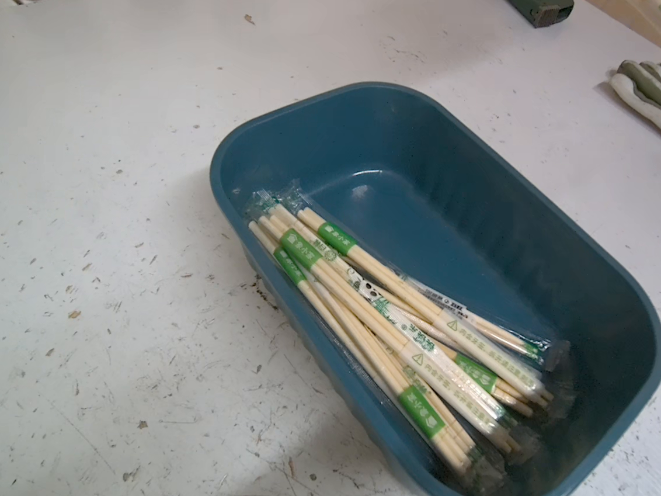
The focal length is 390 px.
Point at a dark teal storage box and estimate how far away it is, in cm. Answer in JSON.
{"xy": [389, 164], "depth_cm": 32.8}
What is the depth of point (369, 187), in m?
0.319
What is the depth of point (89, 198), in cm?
27.5
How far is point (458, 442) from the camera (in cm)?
22.0
